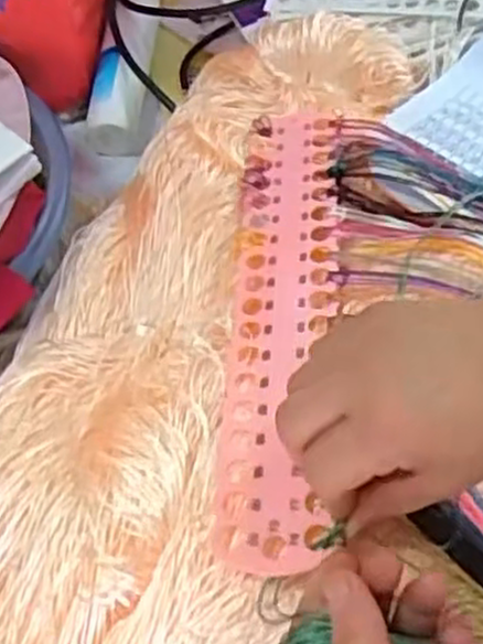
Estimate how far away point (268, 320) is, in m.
0.458
